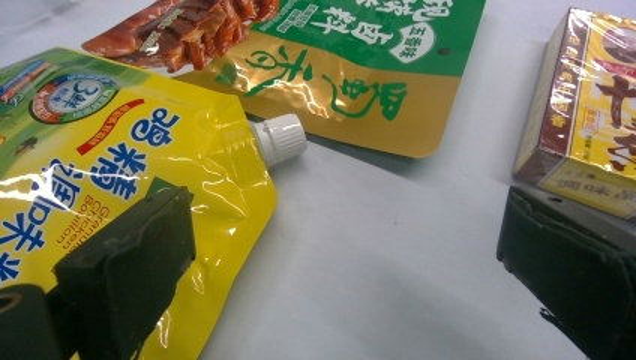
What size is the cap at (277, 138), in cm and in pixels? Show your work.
True span ≈ 2.1 cm
Edges: (259, 145), (302, 130)
Apparent span = √((302 - 259)² + (145 - 130)²) = 46 px
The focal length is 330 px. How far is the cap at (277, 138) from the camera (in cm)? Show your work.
Depth = focal length × true span / apparent span = 330 × 2.1 / 46 = 15.1 cm
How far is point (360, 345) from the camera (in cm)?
12.2
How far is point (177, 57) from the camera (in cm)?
20.3
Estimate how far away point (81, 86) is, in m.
0.17
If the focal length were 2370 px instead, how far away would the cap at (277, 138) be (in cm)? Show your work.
Depth = focal length × true span / apparent span = 2370 × 2.1 / 46 = 108.2 cm
